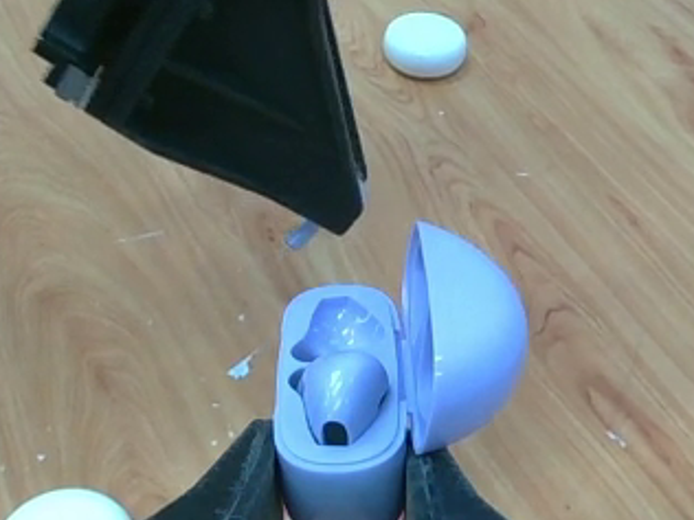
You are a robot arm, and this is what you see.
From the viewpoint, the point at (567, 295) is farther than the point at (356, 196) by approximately 0.137 meters.
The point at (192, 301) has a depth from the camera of 0.388 meters.
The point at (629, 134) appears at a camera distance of 0.487 meters.
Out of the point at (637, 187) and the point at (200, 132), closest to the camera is the point at (200, 132).
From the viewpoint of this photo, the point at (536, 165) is 0.465 meters away.
